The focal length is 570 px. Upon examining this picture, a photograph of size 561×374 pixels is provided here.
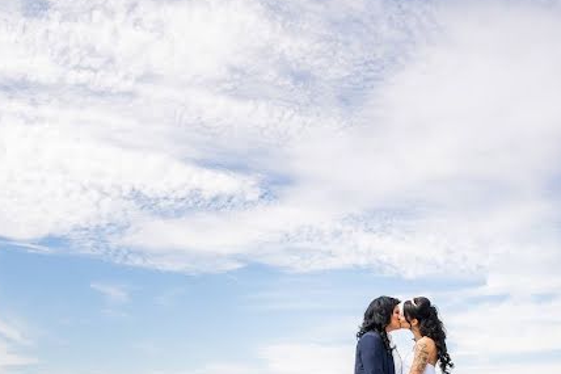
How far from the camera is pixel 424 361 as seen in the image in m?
7.90

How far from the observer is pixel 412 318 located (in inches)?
326

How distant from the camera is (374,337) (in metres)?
7.88

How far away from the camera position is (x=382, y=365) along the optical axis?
7.79 metres

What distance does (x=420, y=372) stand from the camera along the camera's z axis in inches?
306
